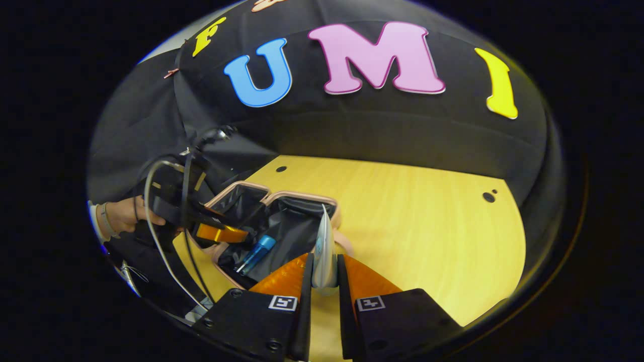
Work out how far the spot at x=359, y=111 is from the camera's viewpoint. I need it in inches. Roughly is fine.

About 18 in from the camera.

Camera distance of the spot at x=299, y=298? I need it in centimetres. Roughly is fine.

Maybe 7 cm.

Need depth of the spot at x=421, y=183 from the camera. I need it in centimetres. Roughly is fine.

Approximately 48 cm.

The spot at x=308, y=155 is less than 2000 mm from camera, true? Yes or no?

yes

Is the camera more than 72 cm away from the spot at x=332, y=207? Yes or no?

no

